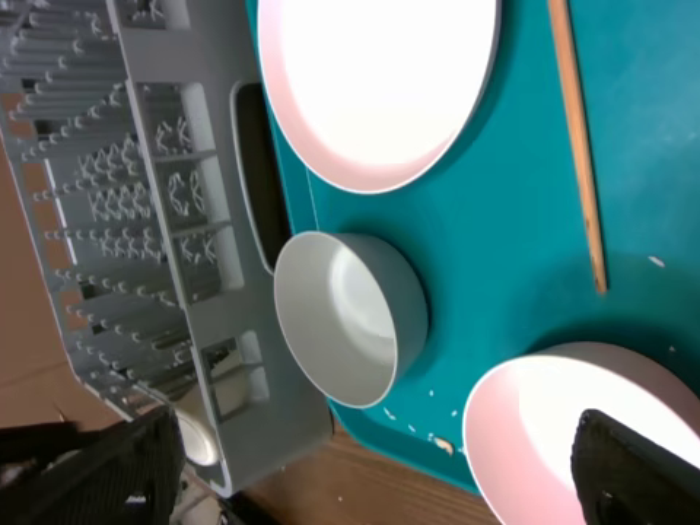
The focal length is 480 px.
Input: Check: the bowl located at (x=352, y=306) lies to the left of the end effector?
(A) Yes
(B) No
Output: (A) Yes
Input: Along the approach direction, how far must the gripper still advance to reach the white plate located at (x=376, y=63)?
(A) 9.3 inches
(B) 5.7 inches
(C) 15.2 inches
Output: (A) 9.3 inches
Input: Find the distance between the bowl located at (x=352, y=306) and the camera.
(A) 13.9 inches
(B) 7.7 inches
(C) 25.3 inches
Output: (A) 13.9 inches
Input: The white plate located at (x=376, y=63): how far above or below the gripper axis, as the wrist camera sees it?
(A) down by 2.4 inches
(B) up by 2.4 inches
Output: (B) up by 2.4 inches
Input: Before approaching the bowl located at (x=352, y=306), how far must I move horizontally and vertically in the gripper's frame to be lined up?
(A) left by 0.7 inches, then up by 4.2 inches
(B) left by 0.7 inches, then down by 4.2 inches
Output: (B) left by 0.7 inches, then down by 4.2 inches
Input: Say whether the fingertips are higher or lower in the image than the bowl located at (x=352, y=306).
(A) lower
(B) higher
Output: (A) lower
